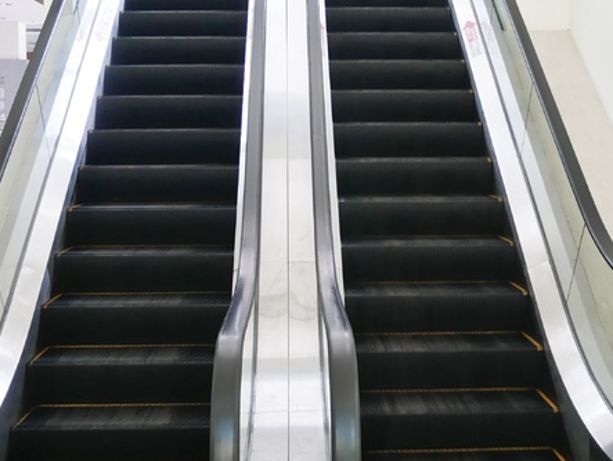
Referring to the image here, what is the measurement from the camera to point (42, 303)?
4.45 metres

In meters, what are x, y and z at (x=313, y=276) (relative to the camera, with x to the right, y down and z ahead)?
(0.03, 0.21, 4.24)

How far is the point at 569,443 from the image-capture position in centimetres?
388

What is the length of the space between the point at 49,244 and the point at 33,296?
347 mm

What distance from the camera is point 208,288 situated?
15.3 feet

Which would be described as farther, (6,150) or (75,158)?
(75,158)

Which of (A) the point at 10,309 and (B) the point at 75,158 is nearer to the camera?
(A) the point at 10,309

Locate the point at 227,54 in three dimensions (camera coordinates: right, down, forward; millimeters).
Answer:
(-512, -1149, 6040)

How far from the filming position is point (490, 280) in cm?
468

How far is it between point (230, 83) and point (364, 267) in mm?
1764

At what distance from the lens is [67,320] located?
4.42 m

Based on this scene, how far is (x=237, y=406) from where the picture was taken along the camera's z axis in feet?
8.60

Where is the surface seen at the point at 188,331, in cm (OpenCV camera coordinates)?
(-55, 47, 442)

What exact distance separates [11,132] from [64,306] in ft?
2.78

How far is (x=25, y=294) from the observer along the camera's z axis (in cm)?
435

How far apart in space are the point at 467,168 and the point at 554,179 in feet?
2.44

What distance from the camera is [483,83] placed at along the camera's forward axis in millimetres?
5493

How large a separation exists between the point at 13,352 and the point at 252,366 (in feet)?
3.60

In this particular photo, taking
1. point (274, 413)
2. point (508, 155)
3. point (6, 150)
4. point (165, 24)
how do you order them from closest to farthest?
point (274, 413) < point (6, 150) < point (508, 155) < point (165, 24)

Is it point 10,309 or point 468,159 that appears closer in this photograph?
point 10,309

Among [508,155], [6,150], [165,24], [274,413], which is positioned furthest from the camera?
[165,24]

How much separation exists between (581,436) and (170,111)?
3.11m

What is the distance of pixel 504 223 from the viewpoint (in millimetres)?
4862
